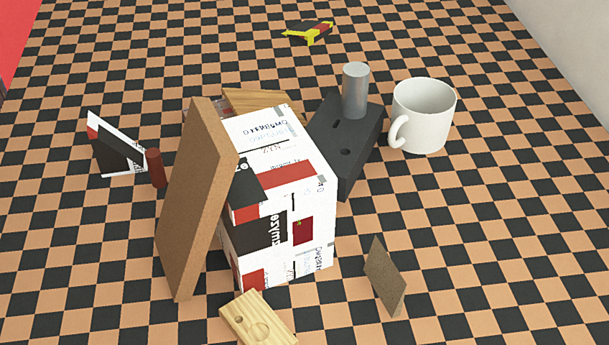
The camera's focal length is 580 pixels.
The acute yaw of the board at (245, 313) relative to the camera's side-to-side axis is 52 degrees.
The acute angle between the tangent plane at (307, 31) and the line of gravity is 73 degrees.
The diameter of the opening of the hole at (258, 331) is 2 cm.
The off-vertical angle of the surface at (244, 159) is 90 degrees.
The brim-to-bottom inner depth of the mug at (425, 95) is 7 cm.
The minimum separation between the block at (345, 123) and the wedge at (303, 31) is 18 cm.
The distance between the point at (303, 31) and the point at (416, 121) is 33 cm.
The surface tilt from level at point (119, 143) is 54 degrees.
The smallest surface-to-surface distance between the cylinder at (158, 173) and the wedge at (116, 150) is 2 cm.
